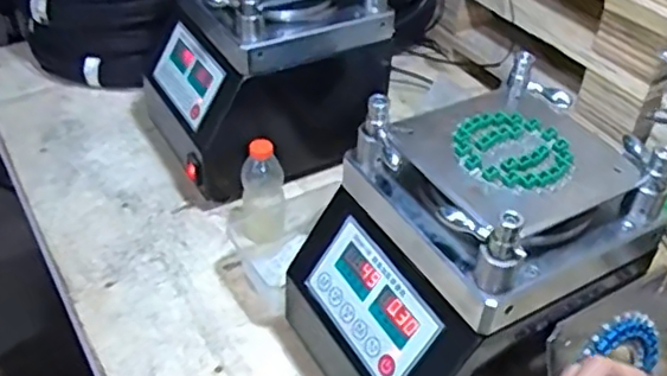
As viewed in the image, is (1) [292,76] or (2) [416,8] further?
(2) [416,8]

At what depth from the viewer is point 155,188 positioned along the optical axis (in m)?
0.985

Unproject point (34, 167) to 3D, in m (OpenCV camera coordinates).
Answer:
(-0.419, -0.028, 0.983)

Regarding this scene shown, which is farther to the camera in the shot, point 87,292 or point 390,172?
point 87,292

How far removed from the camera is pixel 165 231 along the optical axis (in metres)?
0.903

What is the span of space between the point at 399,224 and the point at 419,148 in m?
0.070

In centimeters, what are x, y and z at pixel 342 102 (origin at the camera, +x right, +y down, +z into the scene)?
(1.5, -12.8, 104.4)

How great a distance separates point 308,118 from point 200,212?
0.699 feet

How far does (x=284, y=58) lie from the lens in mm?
863

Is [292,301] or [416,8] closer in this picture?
[292,301]

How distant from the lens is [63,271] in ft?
2.750

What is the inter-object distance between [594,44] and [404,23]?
0.342 meters

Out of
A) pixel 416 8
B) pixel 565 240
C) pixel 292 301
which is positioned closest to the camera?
pixel 565 240

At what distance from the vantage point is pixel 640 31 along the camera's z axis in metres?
1.045

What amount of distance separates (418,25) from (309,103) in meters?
0.404

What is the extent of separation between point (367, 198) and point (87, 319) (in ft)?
1.257

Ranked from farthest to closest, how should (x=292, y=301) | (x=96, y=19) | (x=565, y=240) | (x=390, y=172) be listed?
(x=96, y=19) → (x=292, y=301) → (x=390, y=172) → (x=565, y=240)

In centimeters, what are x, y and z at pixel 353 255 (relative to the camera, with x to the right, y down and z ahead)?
(1.9, 6.5, 65.8)

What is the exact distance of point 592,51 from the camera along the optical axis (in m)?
1.133

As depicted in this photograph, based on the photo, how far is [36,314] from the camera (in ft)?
5.479

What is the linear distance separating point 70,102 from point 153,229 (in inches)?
12.76

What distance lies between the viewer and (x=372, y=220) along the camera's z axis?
629mm

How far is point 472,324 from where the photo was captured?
0.539 meters
